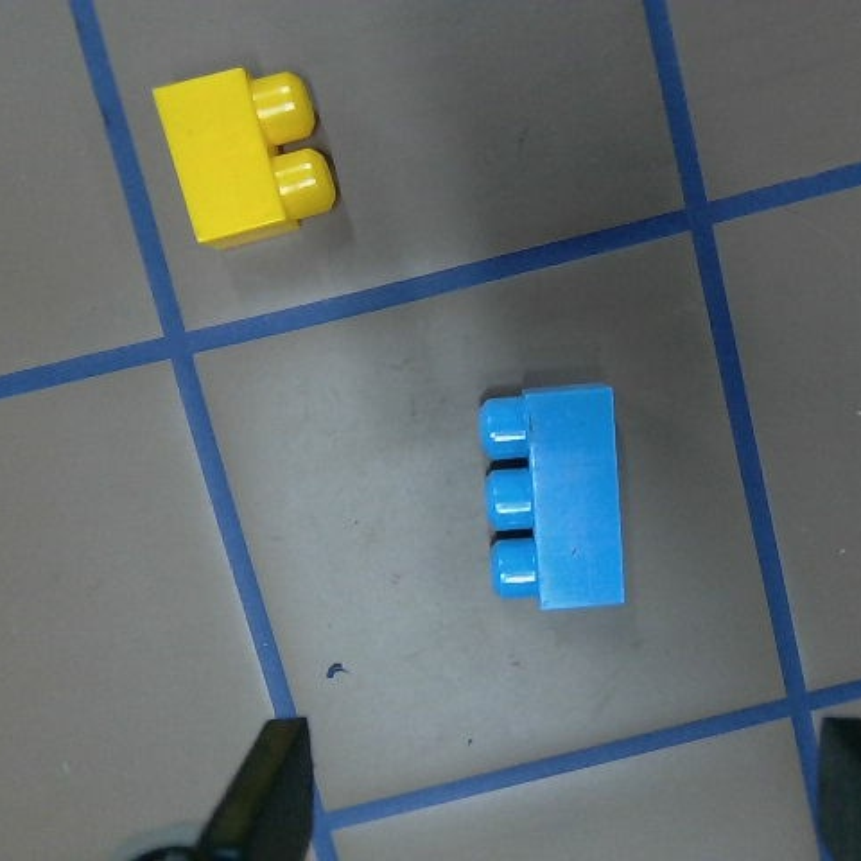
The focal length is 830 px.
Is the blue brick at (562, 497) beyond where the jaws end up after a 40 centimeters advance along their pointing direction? No.
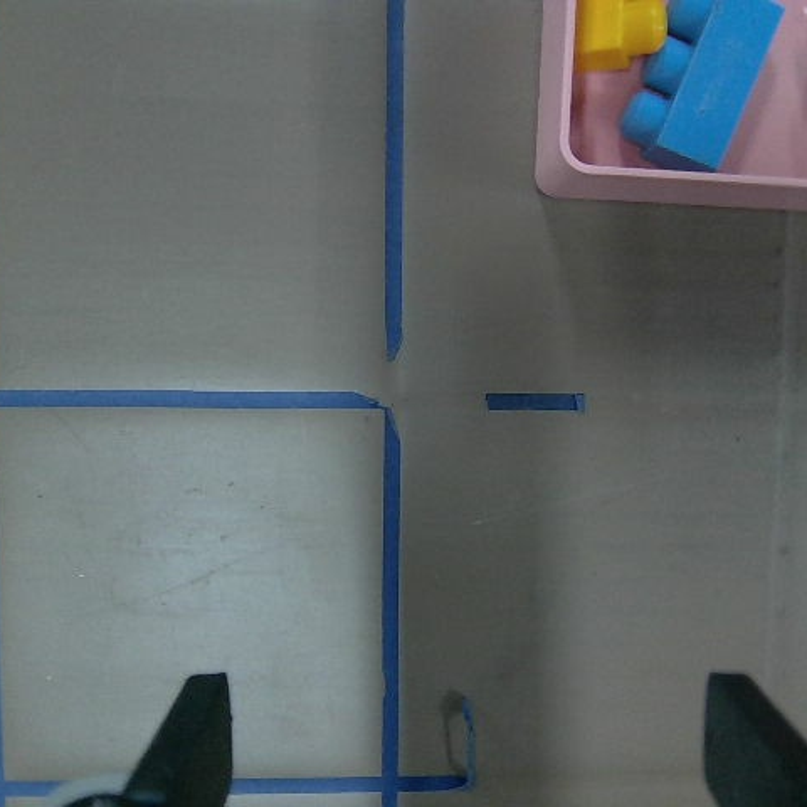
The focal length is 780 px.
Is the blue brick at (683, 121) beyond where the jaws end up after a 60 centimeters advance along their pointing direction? No.
